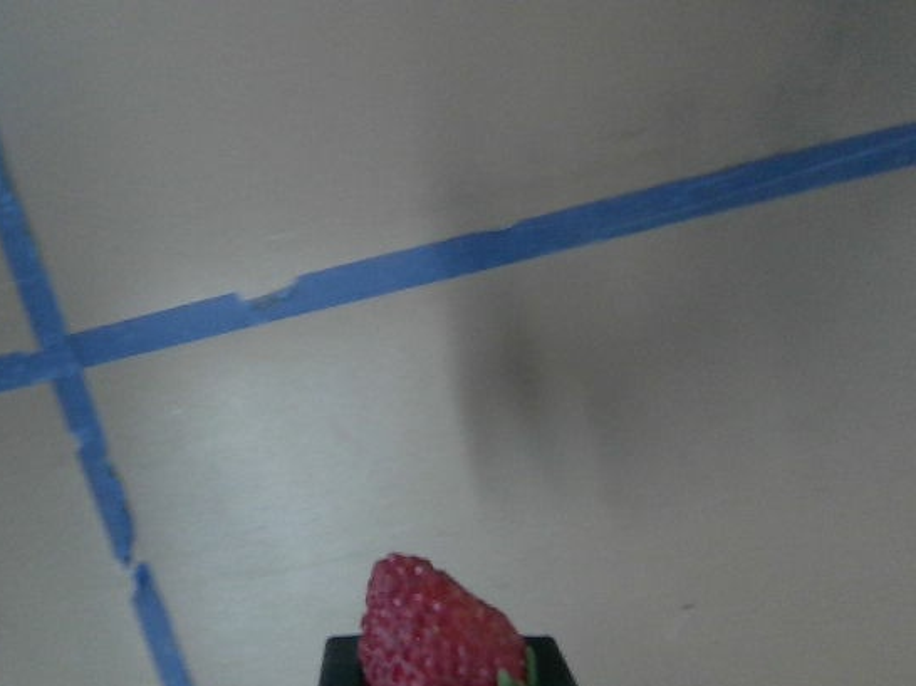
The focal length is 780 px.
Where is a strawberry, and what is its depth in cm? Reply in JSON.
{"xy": [448, 666], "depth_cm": 12.7}
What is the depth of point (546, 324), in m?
0.201
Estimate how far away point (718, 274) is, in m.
0.195
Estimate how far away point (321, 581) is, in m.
0.225
